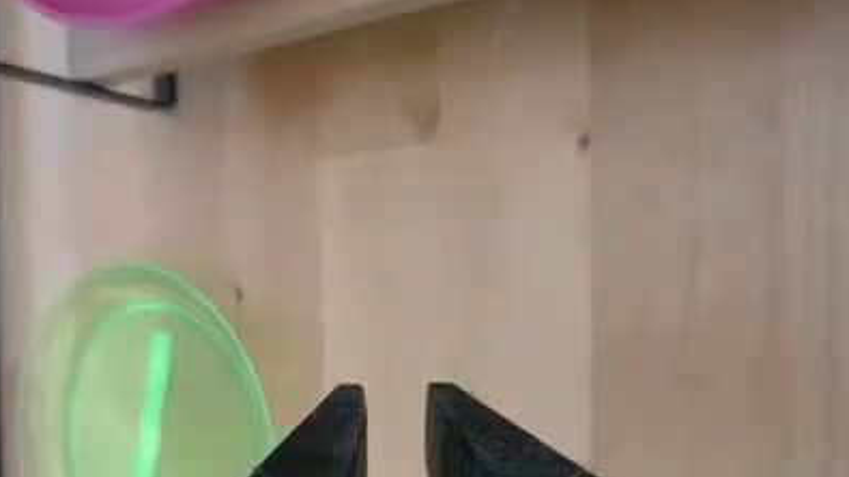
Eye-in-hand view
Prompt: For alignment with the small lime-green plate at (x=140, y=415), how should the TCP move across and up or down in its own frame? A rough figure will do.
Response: Move 0.10 m to the left and 0.09 m down.

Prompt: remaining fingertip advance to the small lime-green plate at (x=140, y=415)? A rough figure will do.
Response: 0.17 m.

